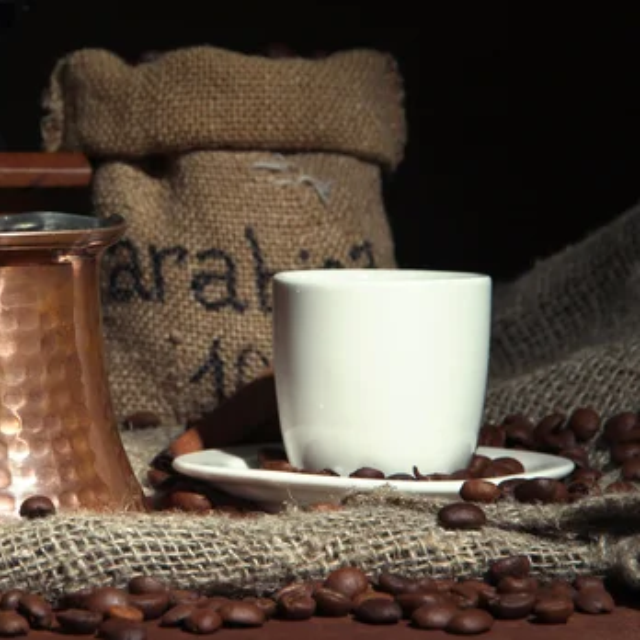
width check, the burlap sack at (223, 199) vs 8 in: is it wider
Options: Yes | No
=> No
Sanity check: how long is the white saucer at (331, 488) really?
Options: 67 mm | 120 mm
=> 120 mm
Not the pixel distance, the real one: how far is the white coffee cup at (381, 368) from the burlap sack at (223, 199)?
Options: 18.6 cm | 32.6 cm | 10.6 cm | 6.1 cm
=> 18.6 cm
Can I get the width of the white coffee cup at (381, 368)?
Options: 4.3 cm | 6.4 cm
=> 6.4 cm
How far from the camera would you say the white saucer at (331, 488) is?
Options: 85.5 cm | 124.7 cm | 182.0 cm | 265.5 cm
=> 85.5 cm
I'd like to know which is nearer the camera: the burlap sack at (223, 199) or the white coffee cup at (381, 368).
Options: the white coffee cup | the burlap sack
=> the white coffee cup
